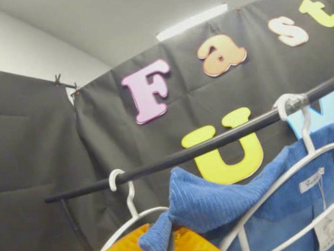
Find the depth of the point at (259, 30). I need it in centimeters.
Estimated at 91.2 cm.

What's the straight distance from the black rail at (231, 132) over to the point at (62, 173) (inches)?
35.0 in

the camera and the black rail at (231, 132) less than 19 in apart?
Yes

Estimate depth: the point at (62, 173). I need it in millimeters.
889 mm.

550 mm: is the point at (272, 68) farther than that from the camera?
Yes

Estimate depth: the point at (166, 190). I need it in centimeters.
It's 90.6 cm away.

